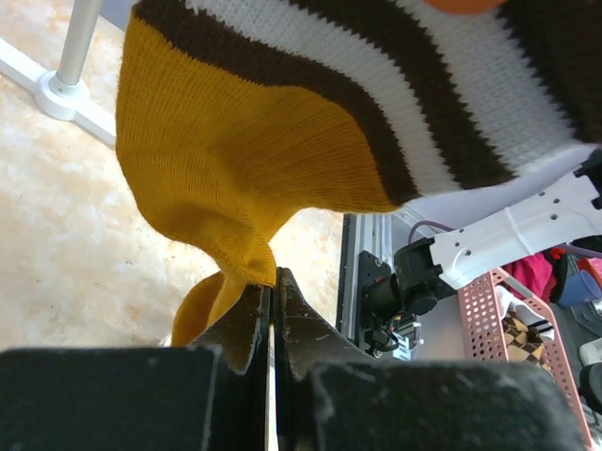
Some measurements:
1. How far is the spot at pixel column 100, row 235 from me, looking through this camera?
A: 284 mm
B: 440 mm
B: 440 mm
2. For this image, determine the depth of the spot at pixel column 90, row 162.
A: 1363 mm
B: 806 mm
C: 477 mm
C: 477 mm
3. Give me the depth of the spot at pixel column 44, row 53.
A: 235 mm
B: 514 mm
C: 347 mm
B: 514 mm
4. Camera distance of the spot at pixel column 508, row 220?
A: 1675 mm
B: 513 mm
C: 927 mm
B: 513 mm
